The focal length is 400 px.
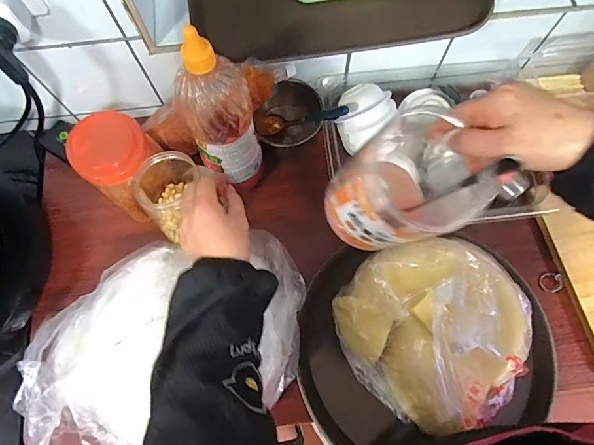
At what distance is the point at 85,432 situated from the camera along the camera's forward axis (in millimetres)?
460

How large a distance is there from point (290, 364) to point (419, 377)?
0.160 metres

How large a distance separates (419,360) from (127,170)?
44.0cm

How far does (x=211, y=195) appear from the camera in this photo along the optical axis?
0.410m

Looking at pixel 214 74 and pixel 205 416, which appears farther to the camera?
pixel 214 74

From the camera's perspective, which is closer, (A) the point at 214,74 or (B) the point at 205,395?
(B) the point at 205,395

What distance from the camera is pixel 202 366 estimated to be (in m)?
0.323

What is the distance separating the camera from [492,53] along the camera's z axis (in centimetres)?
64.7

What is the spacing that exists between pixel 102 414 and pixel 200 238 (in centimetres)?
26.4

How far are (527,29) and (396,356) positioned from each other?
1.732 feet

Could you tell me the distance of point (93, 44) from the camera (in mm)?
523

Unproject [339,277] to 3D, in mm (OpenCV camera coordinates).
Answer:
(60, 78, 572)

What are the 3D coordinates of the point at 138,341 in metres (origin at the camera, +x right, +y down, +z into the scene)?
(-0.206, 0.154, 0.523)

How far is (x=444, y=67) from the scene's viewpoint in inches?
26.19

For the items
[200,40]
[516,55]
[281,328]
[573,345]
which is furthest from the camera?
[516,55]

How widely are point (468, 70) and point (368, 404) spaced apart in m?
0.549

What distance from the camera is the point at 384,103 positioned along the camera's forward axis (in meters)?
0.623

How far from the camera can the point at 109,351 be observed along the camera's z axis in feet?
1.657

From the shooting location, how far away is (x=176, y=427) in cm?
30.2

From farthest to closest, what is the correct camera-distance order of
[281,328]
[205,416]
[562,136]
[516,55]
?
[516,55] → [281,328] → [205,416] → [562,136]

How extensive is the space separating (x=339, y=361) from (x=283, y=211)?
25.3 cm

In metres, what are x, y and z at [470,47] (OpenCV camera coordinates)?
(0.275, -0.277, 0.637)
